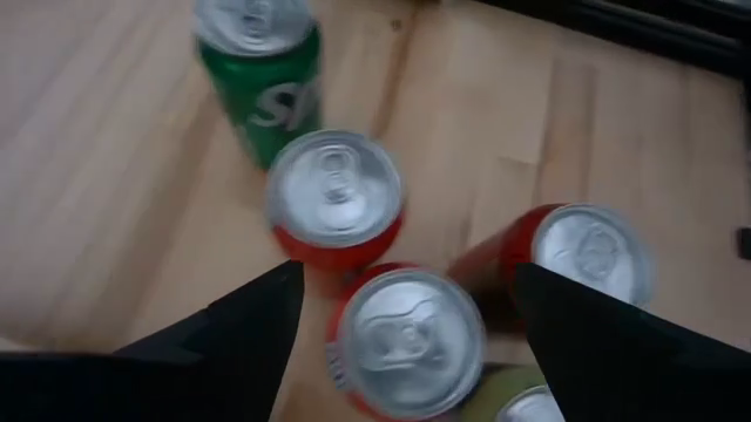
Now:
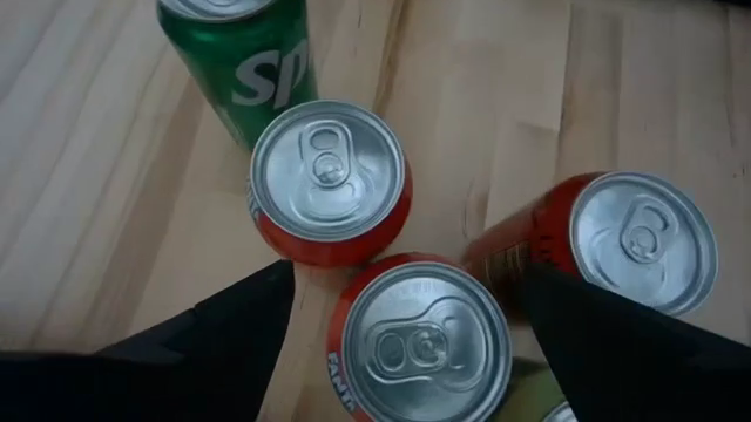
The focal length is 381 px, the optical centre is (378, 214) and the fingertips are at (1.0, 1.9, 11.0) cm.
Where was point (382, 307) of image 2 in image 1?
[375, 305]
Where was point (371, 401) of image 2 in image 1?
[363, 383]
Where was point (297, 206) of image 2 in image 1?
[308, 217]
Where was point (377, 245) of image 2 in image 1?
[373, 254]
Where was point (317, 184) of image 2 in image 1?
[326, 199]
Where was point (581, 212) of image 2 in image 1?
[544, 236]
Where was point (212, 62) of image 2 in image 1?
[238, 88]
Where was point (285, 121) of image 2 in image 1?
[302, 144]
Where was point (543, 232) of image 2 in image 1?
[514, 251]
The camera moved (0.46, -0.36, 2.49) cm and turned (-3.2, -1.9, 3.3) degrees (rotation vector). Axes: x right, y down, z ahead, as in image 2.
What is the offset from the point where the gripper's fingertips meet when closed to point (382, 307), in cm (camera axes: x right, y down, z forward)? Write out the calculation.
Match in image 1: (375, 305)
Lens distortion: small
With the camera's turn undone = (375, 305) rotated by (3.2, 1.9, -3.3) degrees = (392, 282)
Disparity in y = 282 - 307 = -25 px
Pixels from centre = 282 - 214 = 68 px
Depth = (focal length * move down - pixels from centre * move ahead) / disparity = (381 * (-0.36) - 68 * 2.49) / (-25) = (-137.16 - 169.32) / (-25) = -306.48 / (-25) = 12.3 cm
Right of the camera = (x - centre x) * depth / focal length = (382 - 378) * 12.3 / 381 = 0.1 cm
Down from the camera = (y - centre y) * depth / focal length = (307 - 214) * 12.3 / 381 = 3.0 cm
Offset = (right, down, depth) - fingertips = (0.1, 3.0, 12.3) - (1.0, 1.9, 11.0) = (-0.9, 1.1, 1.3) cm
If I closed now, would that point be between the fingertips? maybe
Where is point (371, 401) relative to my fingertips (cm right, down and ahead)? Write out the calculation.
Match in image 1: (363, 383)
Lens distortion: small
With the camera's turn undone = (363, 383) rotated by (3.2, 1.9, -3.3) degrees = (385, 358)
Disparity in y = 358 - 401 = -43 px
Pixels from centre = 358 - 214 = 144 px
Depth = (focal length * move down - pixels from centre * move ahead) / disparity = (381 * (-0.36) - 144 * 2.49) / (-43) = (-137.16 - 358.56) / (-43) = -495.72 / (-43) = 11.5 cm
Right of the camera = (x - centre x) * depth / focal length = (371 - 378) * 11.5 / 381 = -0.2 cm
Down from the camera = (y - centre y) * depth / focal length = (401 - 214) * 11.5 / 381 = 5.6 cm
Offset = (right, down, depth) - fingertips = (-0.2, 5.6, 11.5) - (1.0, 1.9, 11.0) = (-1.2, 3.7, 0.5) cm
If I closed now, would that point be between the fingertips? no
